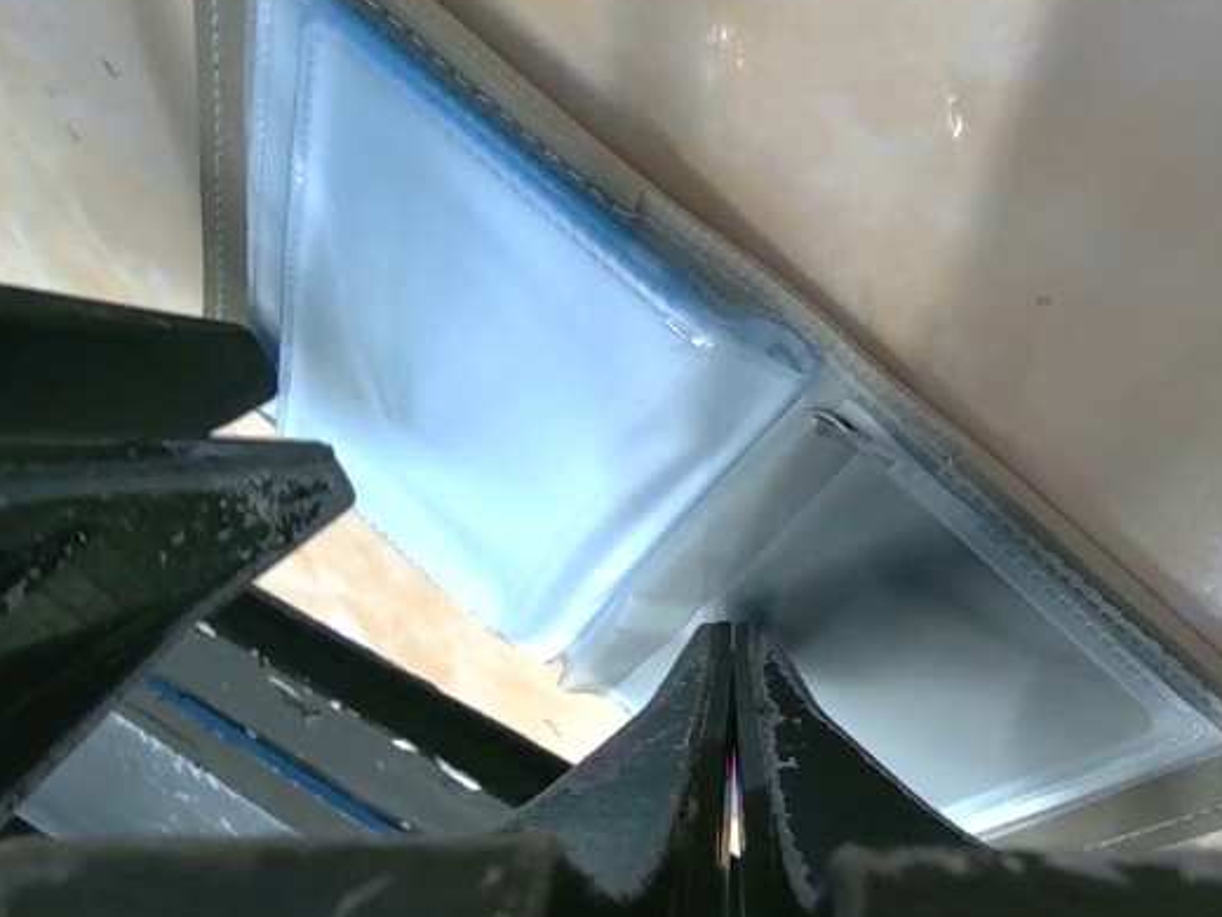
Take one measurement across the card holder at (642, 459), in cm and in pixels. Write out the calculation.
Actual span ≈ 16.2 cm
Opposite edges: (205, 107), (1117, 842)
Apparent span = √((1117 - 205)² + (842 - 107)²) = 1171 px
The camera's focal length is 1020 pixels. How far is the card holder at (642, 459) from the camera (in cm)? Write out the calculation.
Distance from the camera = focal length · actual span / apparent span = 1020 · 16.2 / 1171 = 14.1 cm
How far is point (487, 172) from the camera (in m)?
0.12
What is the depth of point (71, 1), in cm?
14.0
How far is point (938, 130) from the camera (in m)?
0.09
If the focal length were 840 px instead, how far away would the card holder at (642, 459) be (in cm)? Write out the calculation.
Distance from the camera = focal length · actual span / apparent span = 840 · 16.2 / 1171 = 11.6 cm
